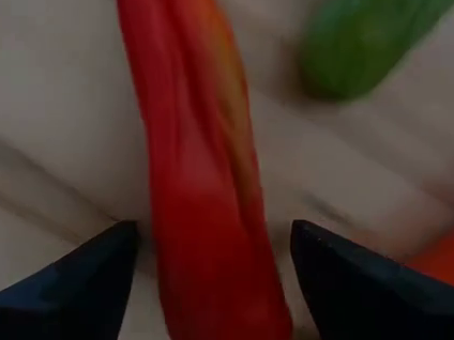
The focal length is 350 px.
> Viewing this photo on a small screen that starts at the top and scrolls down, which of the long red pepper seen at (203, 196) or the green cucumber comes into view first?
the green cucumber
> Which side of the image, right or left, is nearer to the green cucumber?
right
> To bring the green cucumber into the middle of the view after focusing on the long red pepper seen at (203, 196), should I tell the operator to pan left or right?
right
